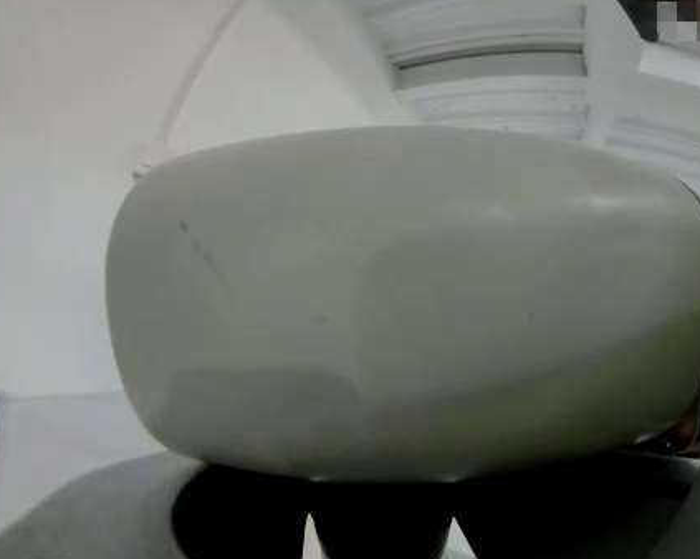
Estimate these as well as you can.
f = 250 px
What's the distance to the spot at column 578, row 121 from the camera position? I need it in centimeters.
Estimated at 123.0 cm.

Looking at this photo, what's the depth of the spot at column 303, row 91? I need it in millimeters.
The depth is 878 mm.

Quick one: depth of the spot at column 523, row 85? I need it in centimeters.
That's 103.1 cm.

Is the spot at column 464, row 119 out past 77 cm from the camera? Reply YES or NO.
YES

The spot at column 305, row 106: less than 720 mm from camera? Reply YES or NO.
NO

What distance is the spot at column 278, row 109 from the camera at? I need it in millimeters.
Roughly 809 mm.

